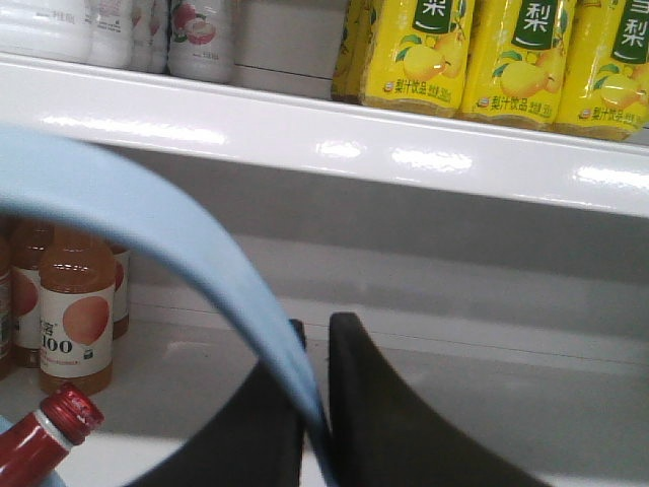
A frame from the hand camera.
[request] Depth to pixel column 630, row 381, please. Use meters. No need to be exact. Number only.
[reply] 0.66
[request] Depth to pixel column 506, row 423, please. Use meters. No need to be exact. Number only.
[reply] 0.53
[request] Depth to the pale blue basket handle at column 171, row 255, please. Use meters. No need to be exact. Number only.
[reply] 0.07
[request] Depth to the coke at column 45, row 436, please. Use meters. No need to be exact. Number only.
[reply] 0.26
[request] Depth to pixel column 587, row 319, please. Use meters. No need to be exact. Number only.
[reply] 0.64
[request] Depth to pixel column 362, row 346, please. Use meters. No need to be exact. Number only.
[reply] 0.10
